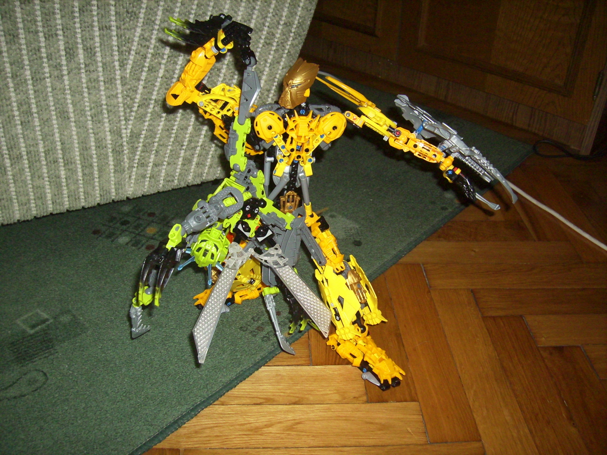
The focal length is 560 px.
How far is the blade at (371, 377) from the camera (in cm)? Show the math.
Endpoints: (361, 374), (380, 383)
Real size ≈ 2.6 cm
Size in pixels = √((380 − 361)² + (383 − 374)²) = 21 px
Depth = focal length × real size / size in pixels = 560 × 2.6 / 21 = 69.3 cm
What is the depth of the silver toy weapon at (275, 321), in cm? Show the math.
Endpoints: (269, 287), (286, 352)
Real size ≈ 8.4 cm
Size in pixels = √((286 − 269)² + (352 − 287)²) = 67 px
Depth = focal length × real size / size in pixels = 560 × 8.4 / 67 = 70.2 cm
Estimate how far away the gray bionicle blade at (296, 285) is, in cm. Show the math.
Endpoints: (254, 252), (328, 336)
Real size ≈ 13.1 cm
Size in pixels = √((328 − 254)² + (336 − 252)²) = 112 px
Depth = focal length × real size / size in pixels = 560 × 13.1 / 112 = 65.5 cm
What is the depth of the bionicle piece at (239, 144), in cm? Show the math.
Endpoints: (247, 118), (241, 171)
Real size ≈ 5.7 cm
Size in pixels = √((247 − 241)² + (171 − 118)²) = 53 px
Depth = focal length × real size / size in pixels = 560 × 5.7 / 53 = 60.2 cm
